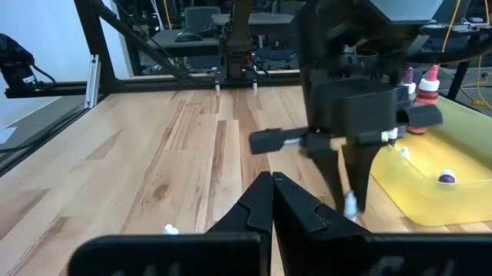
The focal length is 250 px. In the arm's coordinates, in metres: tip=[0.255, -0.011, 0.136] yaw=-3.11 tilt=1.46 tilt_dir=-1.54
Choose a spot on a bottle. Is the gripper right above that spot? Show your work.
Bottle: at (427, 94)
Going straight down, the gripper lands: below the image
Offset right in the image: about 0.290 m
Offset up in the image: about 0.320 m
Image right, in the arm's axes = (cos(yaw), sin(yaw)) = (cos(-3.11), sin(-3.11)) = (-1.000, -0.032)
Image up, in the arm's axes = (-sin(yaw), cos(yaw)) = (0.032, -1.000)
Move = offset right * image right + offset up * image up = 0.290 * (-1.000, -0.032) + 0.320 * (0.032, -1.000) = (-0.280, -0.329) m
New position = tip + move = (0.255, -0.011) + (-0.280, -0.329) = (-0.025, -0.340) m
Distance to move = sqrt((-0.280)^2 + (-0.329)^2) = 0.432 m
Lined up (within 0.02 m)? 0.432 >= 0.02, so no
